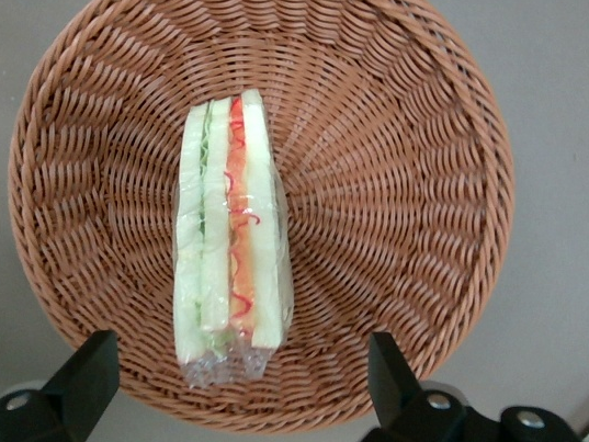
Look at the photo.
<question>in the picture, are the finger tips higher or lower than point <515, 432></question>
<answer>higher</answer>
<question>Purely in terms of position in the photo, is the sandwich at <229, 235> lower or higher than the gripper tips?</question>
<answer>higher</answer>
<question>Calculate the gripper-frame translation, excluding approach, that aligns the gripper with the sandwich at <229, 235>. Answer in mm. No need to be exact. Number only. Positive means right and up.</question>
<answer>-11, +29</answer>
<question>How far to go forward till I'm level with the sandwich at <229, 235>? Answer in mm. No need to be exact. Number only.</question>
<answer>46</answer>
